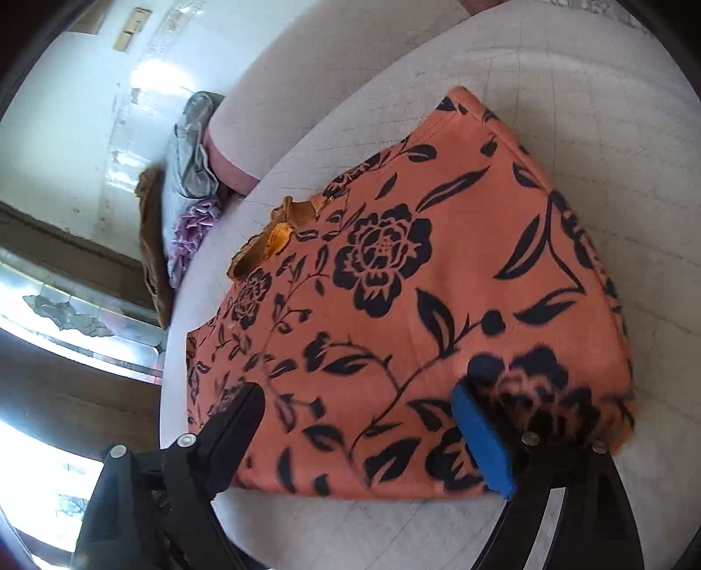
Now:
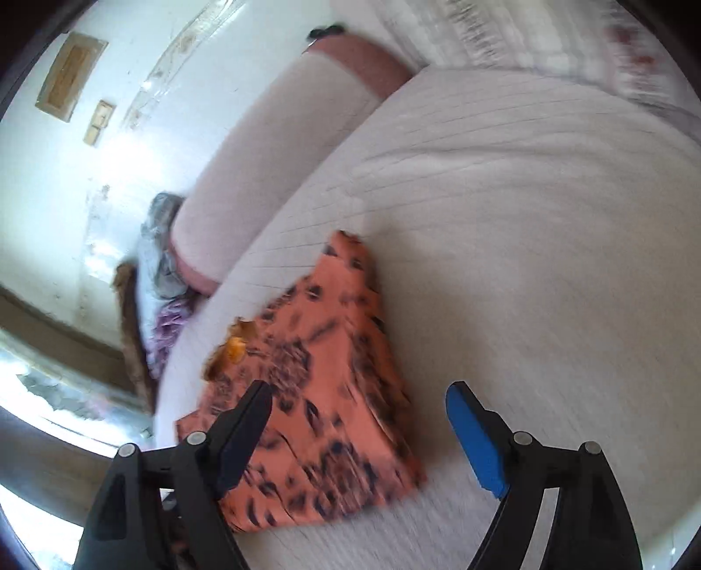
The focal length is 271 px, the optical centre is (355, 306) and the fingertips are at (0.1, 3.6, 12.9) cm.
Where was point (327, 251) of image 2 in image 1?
[441, 106]
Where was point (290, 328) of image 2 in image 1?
[375, 197]
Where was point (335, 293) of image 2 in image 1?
[459, 149]
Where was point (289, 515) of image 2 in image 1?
[362, 483]
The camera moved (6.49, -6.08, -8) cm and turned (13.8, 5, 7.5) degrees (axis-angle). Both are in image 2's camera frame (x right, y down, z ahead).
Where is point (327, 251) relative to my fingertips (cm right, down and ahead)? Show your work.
Match in image 1: (441, 106)
Lens distortion: too large to triangulate
Depth: about 28.7 cm
Right of the camera: about -3.1 cm
Down from the camera: about -5.9 cm
Offset = (right, down, depth) - fingertips = (-3.1, -5.9, 28.7) - (0.1, 3.6, 12.9) = (-3.2, -9.5, 15.8) cm
Between the fingers? no
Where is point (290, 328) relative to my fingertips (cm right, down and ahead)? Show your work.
Match in image 1: (375, 197)
Lens distortion: too large to triangulate
Depth: about 29.2 cm
Right of the camera: about -7.2 cm
Down from the camera: about 2.4 cm
Offset = (right, down, depth) - fingertips = (-7.2, 2.4, 29.2) - (0.1, 3.6, 12.9) = (-7.3, -1.2, 16.3) cm
Between the fingers? no
